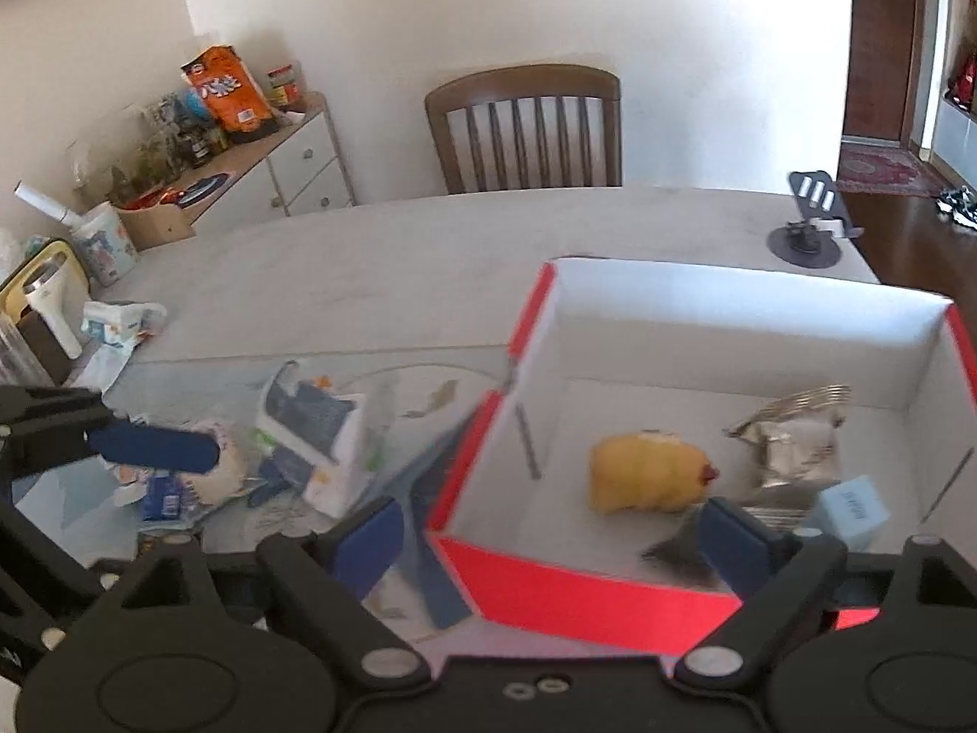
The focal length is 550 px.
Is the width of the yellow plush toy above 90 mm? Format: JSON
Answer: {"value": false}
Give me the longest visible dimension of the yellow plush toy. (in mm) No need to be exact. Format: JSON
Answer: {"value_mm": 78}
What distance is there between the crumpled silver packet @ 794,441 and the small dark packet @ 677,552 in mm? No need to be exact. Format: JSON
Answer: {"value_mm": 97}
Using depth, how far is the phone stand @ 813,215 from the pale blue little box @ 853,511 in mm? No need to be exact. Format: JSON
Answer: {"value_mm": 346}
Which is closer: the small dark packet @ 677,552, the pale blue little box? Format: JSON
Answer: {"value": "pale blue little box"}
